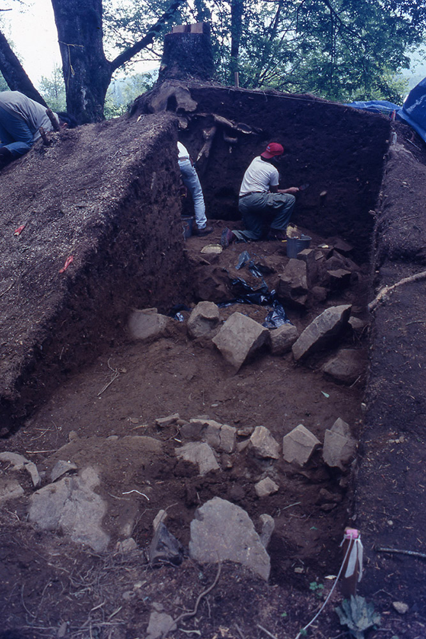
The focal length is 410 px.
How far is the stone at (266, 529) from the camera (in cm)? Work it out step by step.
Edges: (266, 513), (266, 548)
True span ≈ 17.1 cm
Apparent span = 548 - 513 = 35 px
Depth = focal length * true span / apparent span = 410 * 17.1 / 35 = 200.3 cm
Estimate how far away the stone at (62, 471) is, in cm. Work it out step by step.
Edges: (49, 478), (75, 464)
True span ≈ 16.0 cm
Apparent span = sqrt((75 - 49)^2 + (478 - 464)^2) = 30 px
Depth = focal length * true span / apparent span = 410 * 16.0 / 30 = 218.7 cm
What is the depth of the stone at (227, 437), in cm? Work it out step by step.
Edges: (228, 425), (226, 453)
True span ≈ 17.6 cm
Apparent span = sqrt((228 - 226)^2 + (453 - 425)^2) = 28 px
Depth = focal length * true span / apparent span = 410 * 17.6 / 28 = 257.7 cm
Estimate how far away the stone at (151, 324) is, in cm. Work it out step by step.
Edges: (128, 321), (169, 321)
True span ≈ 38.3 cm
Apparent span = 169 - 128 = 41 px
Depth = focal length * true span / apparent span = 410 * 38.3 / 41 = 383.0 cm
